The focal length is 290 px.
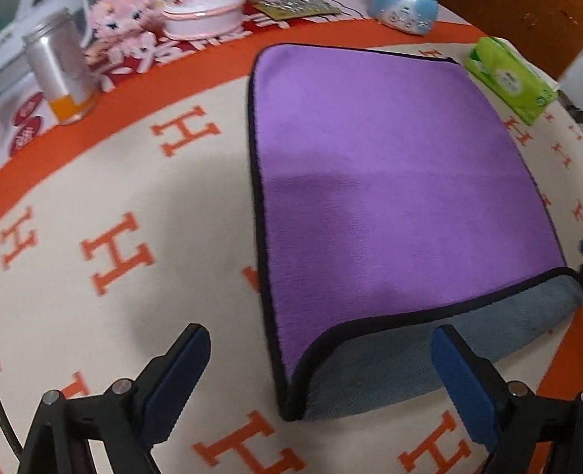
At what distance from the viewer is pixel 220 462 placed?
0.396 feet

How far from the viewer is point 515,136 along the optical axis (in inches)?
10.32

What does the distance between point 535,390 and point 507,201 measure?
172mm

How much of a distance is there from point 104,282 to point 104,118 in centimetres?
15.8

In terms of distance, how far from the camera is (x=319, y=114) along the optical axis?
0.710 feet

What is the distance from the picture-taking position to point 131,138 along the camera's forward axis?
20.1cm

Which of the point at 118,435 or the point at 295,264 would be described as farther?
the point at 295,264

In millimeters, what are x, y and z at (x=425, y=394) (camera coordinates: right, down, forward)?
(82, 97, 145)

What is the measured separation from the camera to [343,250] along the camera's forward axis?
17.3cm

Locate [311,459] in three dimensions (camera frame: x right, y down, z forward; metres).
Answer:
(0.008, 0.124, 0.126)

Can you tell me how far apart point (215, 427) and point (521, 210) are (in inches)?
11.86

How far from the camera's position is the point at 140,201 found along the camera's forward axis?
180 mm

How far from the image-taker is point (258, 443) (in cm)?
12.8

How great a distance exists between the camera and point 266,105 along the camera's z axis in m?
0.215

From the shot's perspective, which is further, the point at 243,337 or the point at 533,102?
the point at 533,102

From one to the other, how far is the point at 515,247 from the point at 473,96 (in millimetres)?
199
